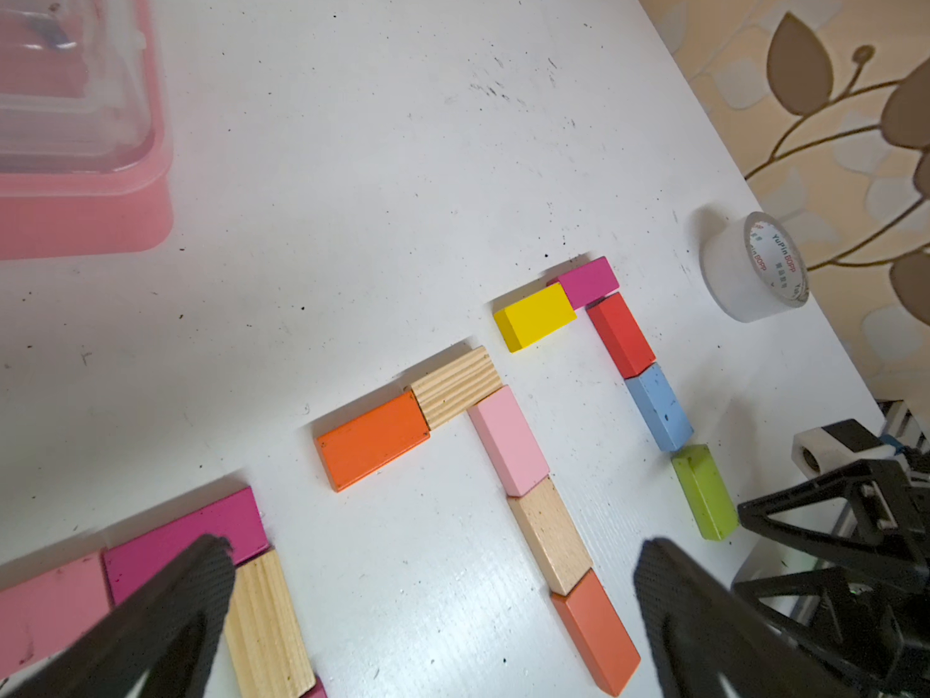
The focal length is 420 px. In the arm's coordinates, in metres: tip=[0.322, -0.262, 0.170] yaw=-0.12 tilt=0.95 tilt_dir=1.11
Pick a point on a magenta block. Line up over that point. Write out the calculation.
Magenta block: at (231, 520)
Spot straight below the gripper: (319, 532)
Gap right in the image ≈ -0.044 m
Gap up in the image ≈ 0.006 m
Image right, in the arm's axes = (cos(yaw), sin(yaw)) = (cos(-0.12), sin(-0.12)) = (0.993, -0.120)
Image up, in the arm's axes = (-sin(yaw), cos(yaw)) = (0.120, 0.993)
Move = gap right × image right + gap up × image up = -0.044 × (0.993, -0.120) + 0.006 × (0.120, 0.993) = (-0.043, 0.011) m
Target = tip + move = (0.322, -0.262) + (-0.043, 0.011) = (0.279, -0.251) m
Distance to move = √((-0.043)² + 0.011²) = 0.044 m
Already lined up (within 0.02 m)? 0.044 ≥ 0.02, so no
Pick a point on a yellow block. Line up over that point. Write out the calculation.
Yellow block: at (541, 313)
Spot straight below the gripper: (319, 532)
Gap right in the image ≈ 0.143 m
Gap up in the image ≈ 0.134 m
Image right, in the arm's axes = (cos(yaw), sin(yaw)) = (cos(-0.12), sin(-0.12)) = (0.993, -0.120)
Image up, in the arm's axes = (-sin(yaw), cos(yaw)) = (0.120, 0.993)
Move = gap right × image right + gap up × image up = 0.143 × (0.993, -0.120) + 0.134 × (0.120, 0.993) = (0.158, 0.116) m
Target = tip + move = (0.322, -0.262) + (0.158, 0.116) = (0.480, -0.146) m
Distance to move = √(0.158² + 0.116²) = 0.196 m
Already lined up (within 0.02 m)? 0.196 ≥ 0.02, so no
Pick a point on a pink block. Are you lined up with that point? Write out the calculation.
Pink block: at (499, 421)
Spot straight below the gripper: (319, 532)
Gap right in the image ≈ 0.104 m
Gap up in the image ≈ 0.058 m
Image right, in the arm's axes = (cos(yaw), sin(yaw)) = (cos(-0.12), sin(-0.12)) = (0.993, -0.120)
Image up, in the arm's axes = (-sin(yaw), cos(yaw)) = (0.120, 0.993)
Move = gap right × image right + gap up × image up = 0.104 × (0.993, -0.120) + 0.058 × (0.120, 0.993) = (0.110, 0.045) m
Target = tip + move = (0.322, -0.262) + (0.110, 0.045) = (0.432, -0.217) m
Distance to move = √(0.110² + 0.045²) = 0.119 m
Lined up (within 0.02 m)? 0.119 ≥ 0.02, so no
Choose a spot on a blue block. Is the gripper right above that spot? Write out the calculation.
Blue block: at (650, 389)
Spot straight below the gripper: (319, 532)
Gap right in the image ≈ 0.246 m
Gap up in the image ≈ 0.091 m
Image right, in the arm's axes = (cos(yaw), sin(yaw)) = (cos(-0.12), sin(-0.12)) = (0.993, -0.120)
Image up, in the arm's axes = (-sin(yaw), cos(yaw)) = (0.120, 0.993)
Move = gap right × image right + gap up × image up = 0.246 × (0.993, -0.120) + 0.091 × (0.120, 0.993) = (0.255, 0.061) m
Target = tip + move = (0.322, -0.262) + (0.255, 0.061) = (0.577, -0.201) m
Distance to move = √(0.255² + 0.061²) = 0.262 m
Lined up (within 0.02 m)? 0.262 ≥ 0.02, so no
